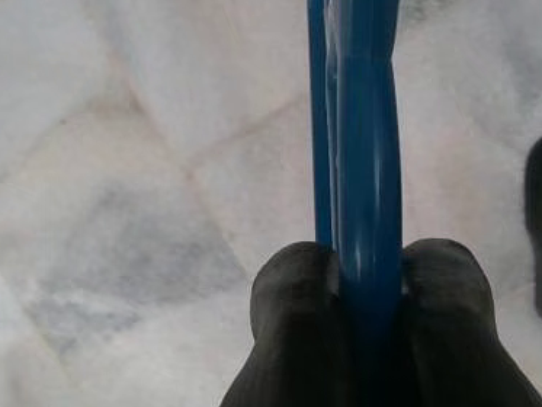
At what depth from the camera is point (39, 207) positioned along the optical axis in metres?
0.685

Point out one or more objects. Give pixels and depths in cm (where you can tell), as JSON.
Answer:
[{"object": "blue hanger", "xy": [352, 121]}, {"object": "marble floor", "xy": [25, 195], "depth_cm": 68.8}]

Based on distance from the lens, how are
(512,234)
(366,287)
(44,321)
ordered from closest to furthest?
(366,287)
(512,234)
(44,321)

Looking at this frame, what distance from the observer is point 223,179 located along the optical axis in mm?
626

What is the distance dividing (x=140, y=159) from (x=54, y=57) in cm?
14.0

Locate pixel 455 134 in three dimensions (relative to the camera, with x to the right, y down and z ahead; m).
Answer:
(0.183, -0.068, 0.571)

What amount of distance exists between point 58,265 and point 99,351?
0.359 feet

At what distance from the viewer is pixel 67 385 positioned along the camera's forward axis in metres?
0.684

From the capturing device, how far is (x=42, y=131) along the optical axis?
26.27 inches

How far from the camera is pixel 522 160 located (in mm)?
560

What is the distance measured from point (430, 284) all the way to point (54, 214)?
659 mm

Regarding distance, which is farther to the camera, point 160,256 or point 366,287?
point 160,256

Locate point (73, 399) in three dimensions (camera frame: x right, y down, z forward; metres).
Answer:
(-0.232, 0.230, 0.684)

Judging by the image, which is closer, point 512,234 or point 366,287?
point 366,287

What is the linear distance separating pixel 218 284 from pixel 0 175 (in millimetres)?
281

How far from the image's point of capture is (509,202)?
22.28 inches

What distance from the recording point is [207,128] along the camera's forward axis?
0.624m

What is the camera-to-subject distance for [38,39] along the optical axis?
2.142 feet
